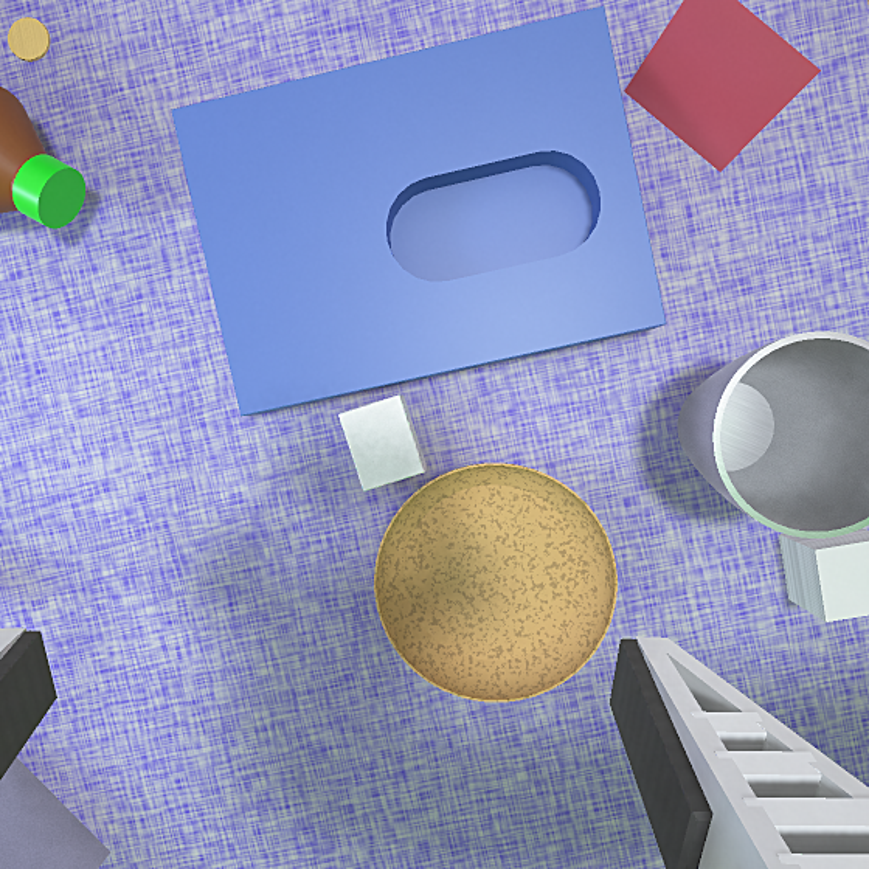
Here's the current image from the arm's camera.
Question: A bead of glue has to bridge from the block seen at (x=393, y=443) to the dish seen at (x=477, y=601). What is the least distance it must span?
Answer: ~0.2 in

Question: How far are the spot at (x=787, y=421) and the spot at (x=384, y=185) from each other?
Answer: ~8.9 in

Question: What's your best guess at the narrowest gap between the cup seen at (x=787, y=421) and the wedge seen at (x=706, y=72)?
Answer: ~3.9 in

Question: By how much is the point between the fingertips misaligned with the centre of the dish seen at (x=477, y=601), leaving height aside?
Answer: ~2.6 in

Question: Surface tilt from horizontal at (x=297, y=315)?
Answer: ~0°

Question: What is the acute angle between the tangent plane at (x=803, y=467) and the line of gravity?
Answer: ~11°

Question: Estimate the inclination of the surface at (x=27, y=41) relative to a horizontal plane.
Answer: ~0°

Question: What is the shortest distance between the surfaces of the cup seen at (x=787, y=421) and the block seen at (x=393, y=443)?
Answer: ~4.8 in

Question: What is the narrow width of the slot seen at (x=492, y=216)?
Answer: ~1.9 in

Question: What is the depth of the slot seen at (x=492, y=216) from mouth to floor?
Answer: ~0.7 in

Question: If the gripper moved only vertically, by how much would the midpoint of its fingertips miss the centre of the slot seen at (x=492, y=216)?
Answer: ~4.8 in

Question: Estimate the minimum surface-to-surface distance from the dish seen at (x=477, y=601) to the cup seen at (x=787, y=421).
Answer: ~2.0 in

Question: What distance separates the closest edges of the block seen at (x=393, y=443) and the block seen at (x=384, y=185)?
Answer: ~0.2 in

